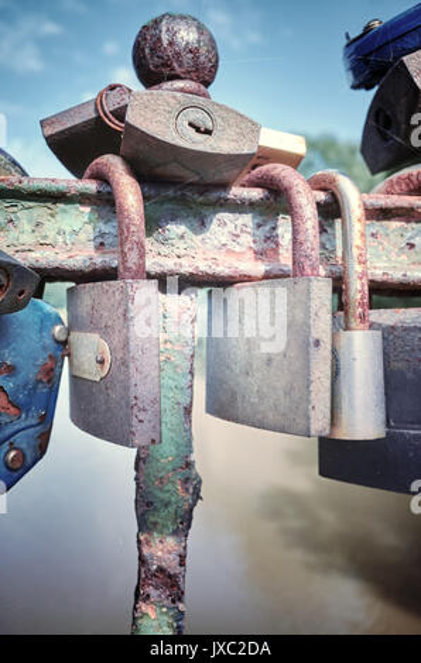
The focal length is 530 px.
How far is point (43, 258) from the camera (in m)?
0.148
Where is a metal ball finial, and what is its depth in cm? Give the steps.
Position in the image: (174, 51)
Opposite edges: (133, 50), (216, 52)
Span in pixels = sqrt((216 - 133)**2 + (52 - 50)**2) = 83 px
Real span ~ 2.9 cm
Depth = focal length * real span / span in pixels = 530 * 2.9 / 83 = 18.5 cm
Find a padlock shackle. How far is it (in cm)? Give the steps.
Position in the image: (349, 246)
Opposite edges: (336, 171), (362, 329)
Span in pixels = sqrt((362 - 336)**2 + (329 - 171)**2) = 160 px
Real span ~ 4.4 cm
Depth = focal length * real span / span in pixels = 530 * 4.4 / 160 = 14.6 cm
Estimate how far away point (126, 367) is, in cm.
12.7
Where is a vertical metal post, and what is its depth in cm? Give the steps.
Position in the image: (168, 481)
Opposite edges: (157, 634), (182, 295)
Span in pixels = sqrt((182 - 157)**2 + (634 - 295)**2) = 340 px
Real span ~ 9.8 cm
Depth = focal length * real span / span in pixels = 530 * 9.8 / 340 = 15.3 cm
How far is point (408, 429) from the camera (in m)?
0.151
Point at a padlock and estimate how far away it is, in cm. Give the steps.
Position in the image: (116, 330)
Opposite edges: (116, 443), (119, 158)
Span in pixels = sqrt((119 - 116)**2 + (443 - 158)**2) = 285 px
Real span ~ 7.2 cm
Depth = focal length * real span / span in pixels = 530 * 7.2 / 285 = 13.4 cm
